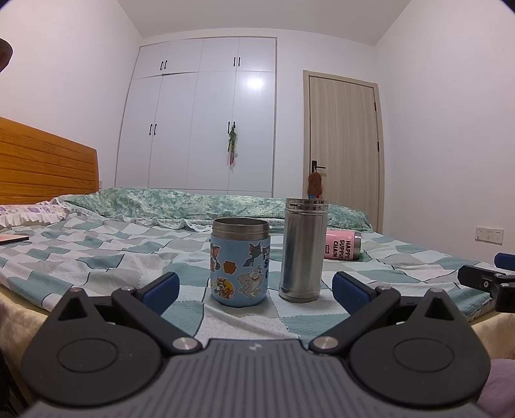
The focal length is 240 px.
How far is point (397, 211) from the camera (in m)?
2.195
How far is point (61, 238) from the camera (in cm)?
59.2
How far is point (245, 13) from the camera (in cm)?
205.1
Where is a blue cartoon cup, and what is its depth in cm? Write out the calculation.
Pixel: (240, 261)
Opposite edges: (209, 261), (269, 263)
Size in the image = sqrt((269 - 209)^2 + (263 - 261)^2) = 60 px
True size ≈ 7.9 cm
Depth = focal length * true size / size in the image = 240 * 7.9 / 60 = 31.6 cm
